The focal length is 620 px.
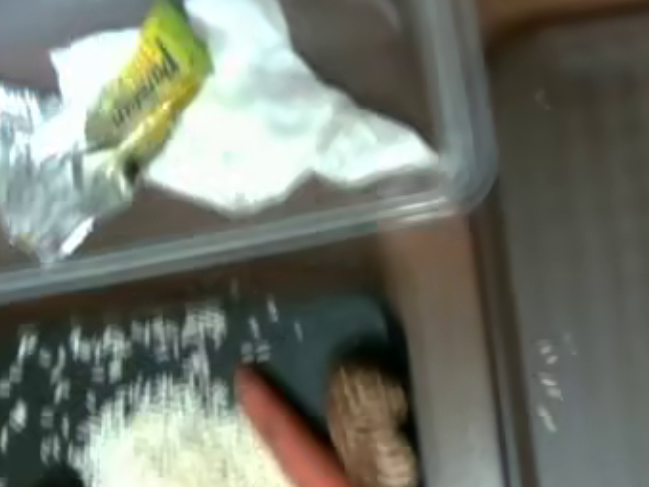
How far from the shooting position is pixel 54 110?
1.020 ft

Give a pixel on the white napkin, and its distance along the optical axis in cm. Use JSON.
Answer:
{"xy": [265, 117], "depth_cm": 28.6}

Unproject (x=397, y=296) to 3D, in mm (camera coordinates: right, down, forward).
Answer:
(35, 25, 293)

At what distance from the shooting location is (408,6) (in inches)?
11.51

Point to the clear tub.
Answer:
[454,100]

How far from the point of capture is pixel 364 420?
0.262 m

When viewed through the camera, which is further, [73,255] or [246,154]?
[73,255]

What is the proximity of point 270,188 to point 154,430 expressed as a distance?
0.130 m

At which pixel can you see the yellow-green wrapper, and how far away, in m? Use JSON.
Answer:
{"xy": [150, 79], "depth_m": 0.290}

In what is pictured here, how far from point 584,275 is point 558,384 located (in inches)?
2.06

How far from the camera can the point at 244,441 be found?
0.299 meters

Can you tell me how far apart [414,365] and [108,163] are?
17.3 centimetres

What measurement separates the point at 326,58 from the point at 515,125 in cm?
9.4

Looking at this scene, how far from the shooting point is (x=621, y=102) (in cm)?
27.6

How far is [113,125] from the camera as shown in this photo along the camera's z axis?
29.9 centimetres

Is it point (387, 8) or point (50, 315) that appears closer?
point (387, 8)

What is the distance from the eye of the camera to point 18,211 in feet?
1.039

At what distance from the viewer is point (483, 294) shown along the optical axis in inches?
11.31

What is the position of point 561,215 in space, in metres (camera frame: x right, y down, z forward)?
(0.110, -0.013, 0.280)
